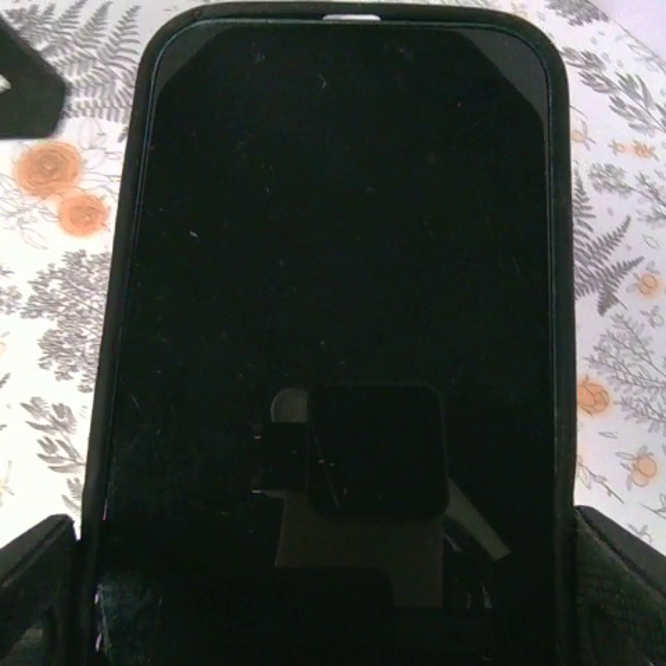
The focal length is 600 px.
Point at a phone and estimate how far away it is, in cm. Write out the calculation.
Location: (342, 276)
Endpoints: (107, 333), (572, 333)
Span in pixels = 572 − 107 = 465 px
Actual span ≈ 7.2 cm
Depth = focal length × actual span ÷ span in pixels = 600 × 7.2 ÷ 465 = 9.3 cm
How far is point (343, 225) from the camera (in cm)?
9.3
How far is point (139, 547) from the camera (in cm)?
8.9
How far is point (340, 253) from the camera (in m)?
0.093
